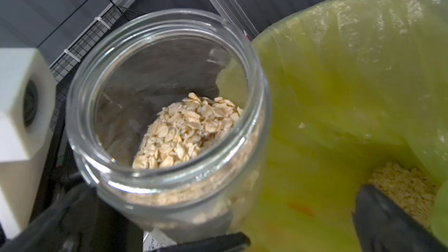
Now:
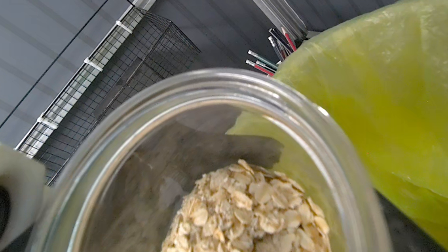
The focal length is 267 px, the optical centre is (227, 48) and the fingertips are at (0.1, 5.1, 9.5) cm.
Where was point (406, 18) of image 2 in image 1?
[329, 10]
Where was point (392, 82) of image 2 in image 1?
[321, 54]
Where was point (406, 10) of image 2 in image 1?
[329, 5]
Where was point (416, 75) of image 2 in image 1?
[336, 48]
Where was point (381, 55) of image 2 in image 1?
[315, 35]
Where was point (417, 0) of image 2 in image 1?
[336, 0]
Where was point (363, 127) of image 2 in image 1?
[304, 87]
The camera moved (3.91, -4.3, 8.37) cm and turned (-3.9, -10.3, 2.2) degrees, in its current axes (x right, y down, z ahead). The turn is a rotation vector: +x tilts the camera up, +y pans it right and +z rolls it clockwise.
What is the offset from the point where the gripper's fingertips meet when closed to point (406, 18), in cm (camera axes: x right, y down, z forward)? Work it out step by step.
Match in image 1: (329, 10)
Lens distortion: small, but non-square pixels can throw off triangulation
Depth by eye ≈ 17.7 cm
Right of the camera = (x - centre x) × depth / focal length = (406 - 227) × 17.7 / 267 = 11.9 cm
Down from the camera = (y - centre y) × depth / focal length = (18 - 48) × 17.7 / 267 = -2.0 cm
Offset = (right, down, depth) - fingertips = (11.9, -2.0, 17.7) - (0.1, 5.1, 9.5) = (11.8, -7.1, 8.2) cm
Would the fingertips close on that exact spot? no
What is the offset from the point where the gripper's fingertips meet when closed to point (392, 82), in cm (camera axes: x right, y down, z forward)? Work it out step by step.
Match in image 1: (321, 54)
Lens distortion: small
Corrected for the turn = (321, 54) rotated by (3.9, 10.3, -2.2) degrees = (379, 31)
Disparity in y = 31 - 82 = -51 px
Pixels from centre = 31 - 48 = -17 px
Depth = (focal length × move down - pixels from centre × move ahead) / disparity = (267 × (-4.3) - (-17) × 8.37) / (-51) = (-1148.1 - (-142.29)) / (-51) = -1005.81 / (-51) = 19.7 cm
Right of the camera = (x - centre x) × depth / focal length = (392 - 227) × 19.7 / 267 = 12.2 cm
Down from the camera = (y - centre y) × depth / focal length = (82 - 48) × 19.7 / 267 = 2.5 cm
Offset = (right, down, depth) - fingertips = (12.2, 2.5, 19.7) - (0.1, 5.1, 9.5) = (12.1, -2.6, 10.2) cm
Would the fingertips close on that exact spot? no
